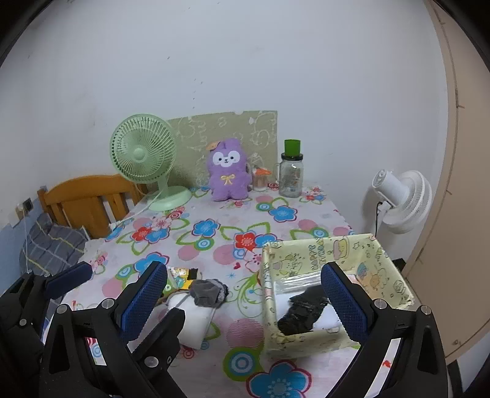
In the picture, is moving to the white floor fan from the centre a move away from or towards the right edge?
Options: towards | away from
towards

In Hebrew reading order, which of the purple plush or the white floor fan would be read first?
Options: the purple plush | the white floor fan
the white floor fan

Would the centre of the photo get closer to the yellow cartoon-print box near 359,254 if the yellow cartoon-print box near 359,254 were nudged slightly leftward?
Options: yes | no
yes

